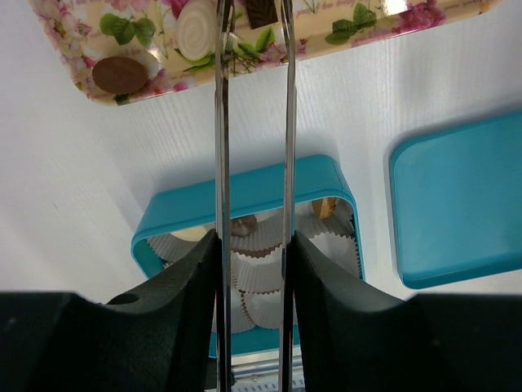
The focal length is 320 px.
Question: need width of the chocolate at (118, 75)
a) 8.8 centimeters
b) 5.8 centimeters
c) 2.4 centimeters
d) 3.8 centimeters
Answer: c

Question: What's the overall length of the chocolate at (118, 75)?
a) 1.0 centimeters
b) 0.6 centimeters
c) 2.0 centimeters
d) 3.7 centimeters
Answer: d

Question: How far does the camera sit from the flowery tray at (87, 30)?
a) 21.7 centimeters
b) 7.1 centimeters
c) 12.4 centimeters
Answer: a

